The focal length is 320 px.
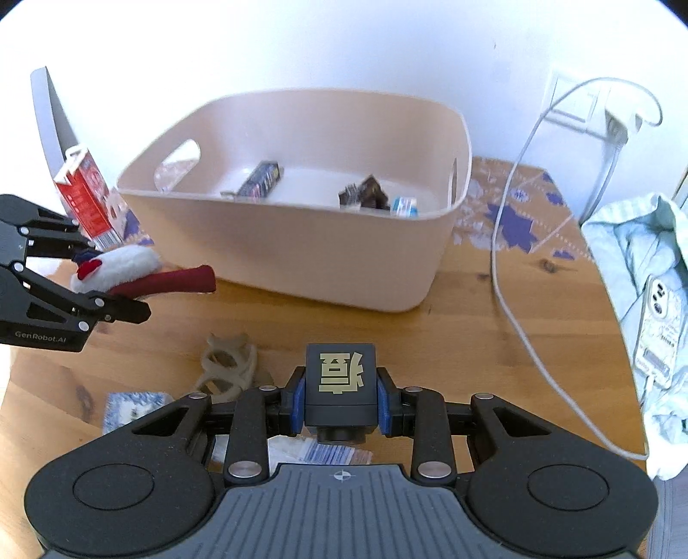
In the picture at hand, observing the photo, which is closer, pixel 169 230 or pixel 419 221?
pixel 419 221

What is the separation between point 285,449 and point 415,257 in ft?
0.532

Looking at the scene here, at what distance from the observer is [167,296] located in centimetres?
29.2

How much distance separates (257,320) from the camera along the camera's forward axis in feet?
0.894

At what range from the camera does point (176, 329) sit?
0.882 feet

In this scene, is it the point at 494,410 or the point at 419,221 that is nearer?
the point at 494,410

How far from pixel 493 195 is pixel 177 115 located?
497 mm

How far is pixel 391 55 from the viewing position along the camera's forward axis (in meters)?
0.326

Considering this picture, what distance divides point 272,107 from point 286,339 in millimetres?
273

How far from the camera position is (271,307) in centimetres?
28.0

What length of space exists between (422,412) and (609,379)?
271 mm

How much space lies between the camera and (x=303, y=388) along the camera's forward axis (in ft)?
0.338

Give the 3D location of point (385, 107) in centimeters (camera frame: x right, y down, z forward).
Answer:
(3.8, -19.4, 30.2)

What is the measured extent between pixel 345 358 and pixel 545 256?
0.304m

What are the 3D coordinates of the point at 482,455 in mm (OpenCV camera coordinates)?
(33, 43, 65)

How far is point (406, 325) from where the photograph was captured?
10.43 inches

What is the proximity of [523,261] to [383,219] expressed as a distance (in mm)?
214

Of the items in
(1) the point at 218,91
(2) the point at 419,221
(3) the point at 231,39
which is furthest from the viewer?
(1) the point at 218,91

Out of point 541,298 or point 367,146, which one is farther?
point 367,146

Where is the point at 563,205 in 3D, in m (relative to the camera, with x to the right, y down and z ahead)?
(0.306, -0.115, 0.366)

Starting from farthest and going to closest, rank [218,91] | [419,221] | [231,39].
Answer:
[218,91], [231,39], [419,221]

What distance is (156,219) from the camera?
0.749 feet

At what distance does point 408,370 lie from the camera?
0.790 feet
